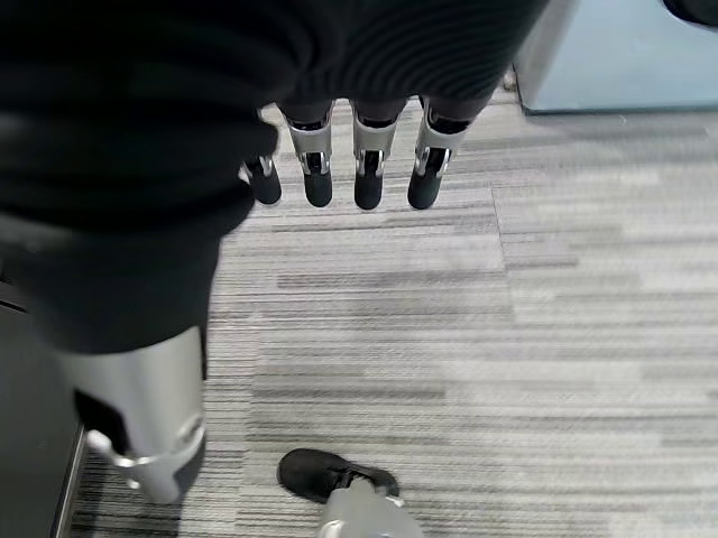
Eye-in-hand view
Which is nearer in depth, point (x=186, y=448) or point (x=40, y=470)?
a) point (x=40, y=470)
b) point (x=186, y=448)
b
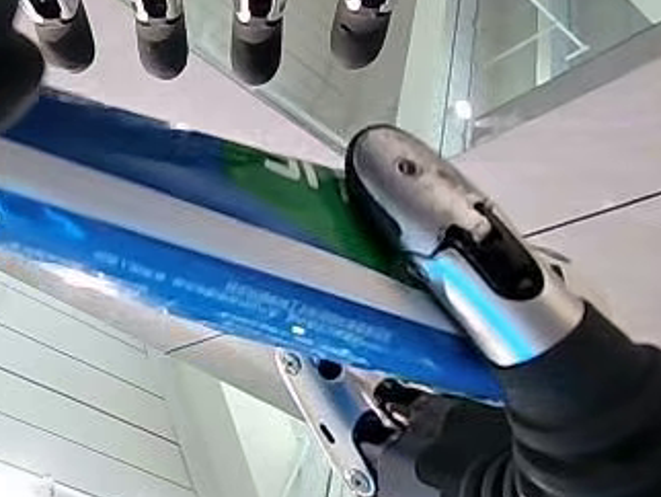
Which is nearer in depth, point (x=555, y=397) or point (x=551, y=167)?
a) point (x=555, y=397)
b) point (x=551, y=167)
a
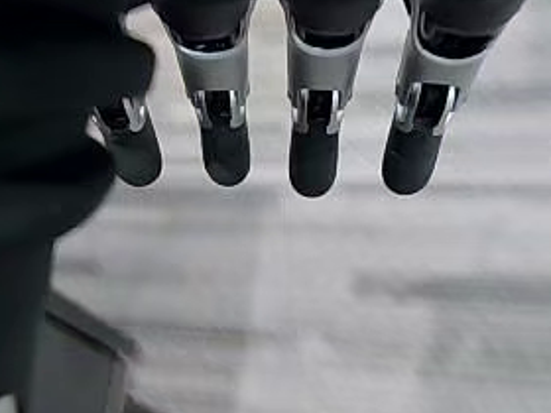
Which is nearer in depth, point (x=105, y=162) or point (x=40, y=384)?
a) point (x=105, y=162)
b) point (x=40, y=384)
a
